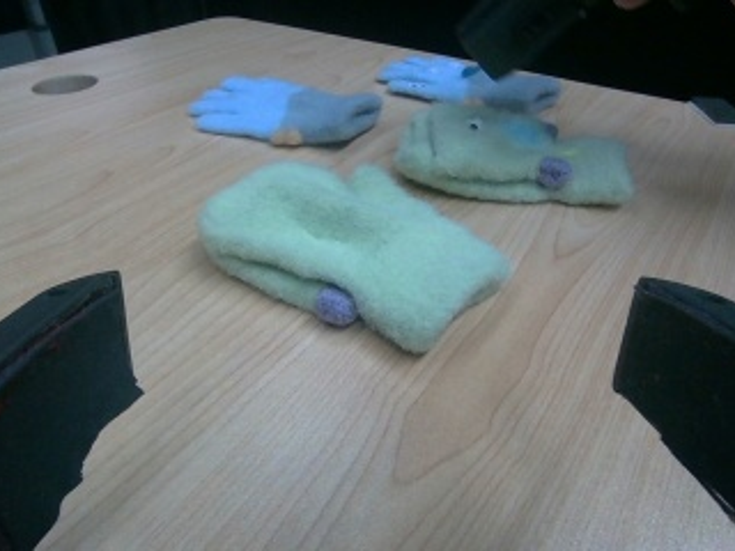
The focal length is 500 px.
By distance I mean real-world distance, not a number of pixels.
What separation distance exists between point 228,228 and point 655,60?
0.402m

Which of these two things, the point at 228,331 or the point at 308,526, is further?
the point at 228,331

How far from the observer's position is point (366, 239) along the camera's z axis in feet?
0.631

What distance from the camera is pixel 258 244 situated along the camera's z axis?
18.5 centimetres

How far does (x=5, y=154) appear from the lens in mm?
279

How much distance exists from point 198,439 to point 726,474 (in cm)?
12.2

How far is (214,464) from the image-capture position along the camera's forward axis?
13.6 centimetres

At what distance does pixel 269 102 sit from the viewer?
324mm

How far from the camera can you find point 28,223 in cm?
22.4

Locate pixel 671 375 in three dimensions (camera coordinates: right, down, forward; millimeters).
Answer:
(47, 16, 82)

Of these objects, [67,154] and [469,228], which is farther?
[67,154]

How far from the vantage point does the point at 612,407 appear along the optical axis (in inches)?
6.35

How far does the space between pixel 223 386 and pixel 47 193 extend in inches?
6.67

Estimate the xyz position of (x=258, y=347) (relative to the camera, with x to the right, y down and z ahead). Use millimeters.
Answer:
(-38, 25, 171)

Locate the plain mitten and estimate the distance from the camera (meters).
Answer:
[357,246], 0.189 meters

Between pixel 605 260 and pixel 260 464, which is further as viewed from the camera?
pixel 605 260

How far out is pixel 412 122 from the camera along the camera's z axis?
272 millimetres

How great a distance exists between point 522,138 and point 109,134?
0.816 feet
